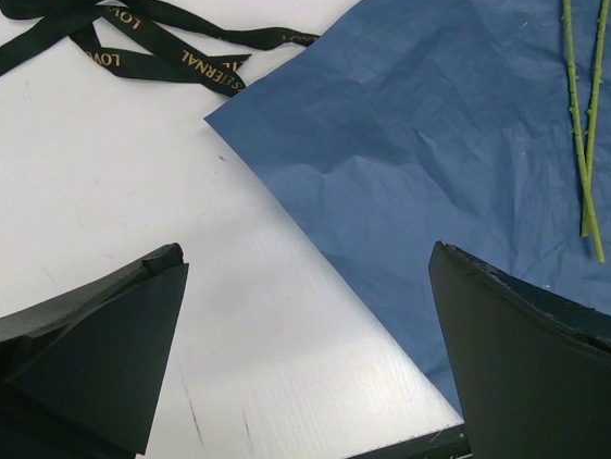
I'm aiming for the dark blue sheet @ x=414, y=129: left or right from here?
It's right for the dark blue sheet.
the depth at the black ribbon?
About 0.384 meters.
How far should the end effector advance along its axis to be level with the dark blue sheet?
About 0.180 meters along the axis.
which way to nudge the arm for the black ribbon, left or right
I'm going with left.
